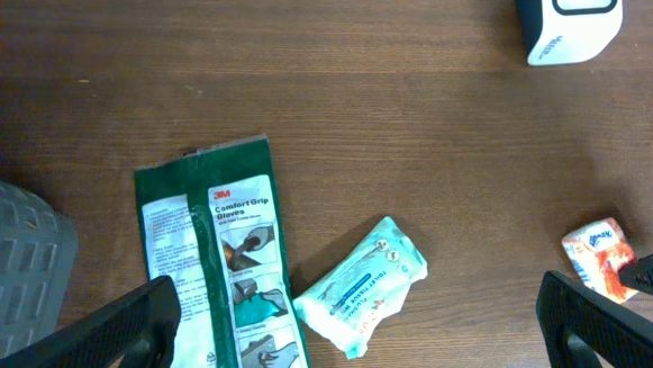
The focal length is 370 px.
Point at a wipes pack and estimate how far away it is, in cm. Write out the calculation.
Location: (357, 295)
Edge pixels: (320, 335), (415, 248)
Apparent size = sqrt((415 - 320)^2 + (335 - 248)^2) = 129 px
True size: about 11.5 cm
Distance from the camera = focal length * true size / apparent size = 370 * 11.5 / 129 = 33.0 cm
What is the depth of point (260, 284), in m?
0.325
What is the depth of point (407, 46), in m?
0.429
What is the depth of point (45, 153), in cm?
37.0
